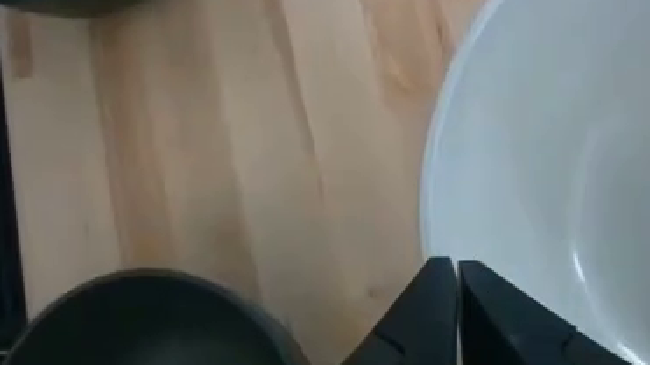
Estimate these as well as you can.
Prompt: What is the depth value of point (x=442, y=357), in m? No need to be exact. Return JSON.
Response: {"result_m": 0.07}

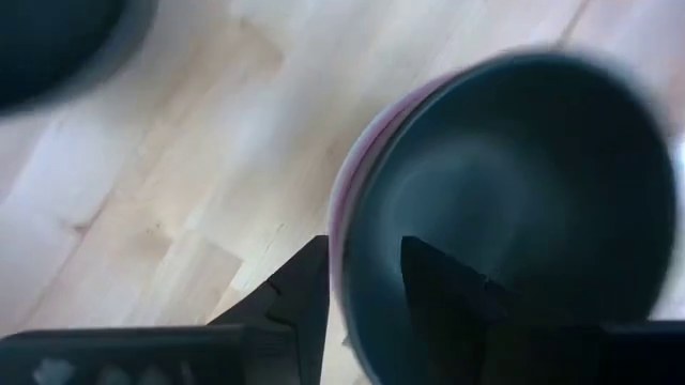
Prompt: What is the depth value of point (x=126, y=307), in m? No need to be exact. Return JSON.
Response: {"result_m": 0.22}

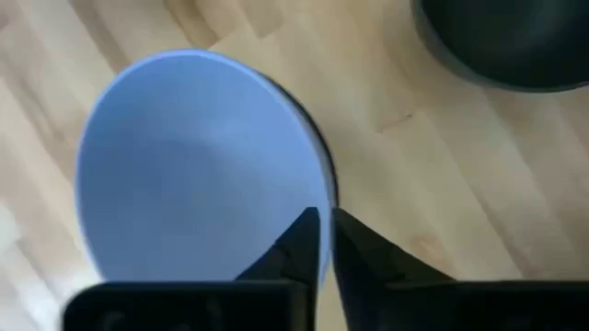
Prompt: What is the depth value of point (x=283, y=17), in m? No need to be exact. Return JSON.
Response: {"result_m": 0.25}

